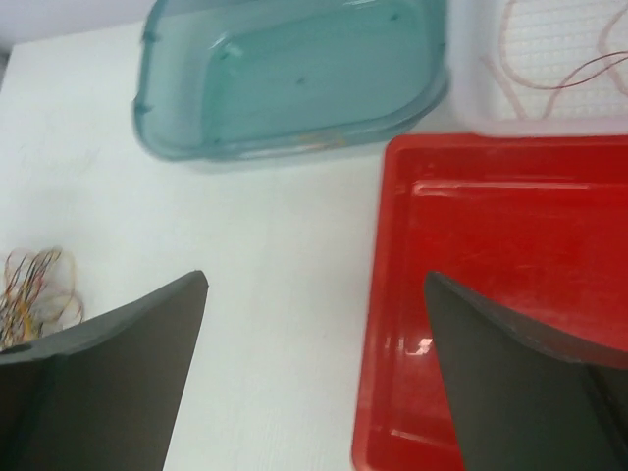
So how far away from us is the red tray at [491, 245] in this picture? A rough figure will do.
Estimated at 15 inches.
Next: point [433, 410] or point [235, 391], which is closer to the camera?
Point [433, 410] is nearer.
Point to the white basket, then give the depth in inches.
[471, 98], 12 inches
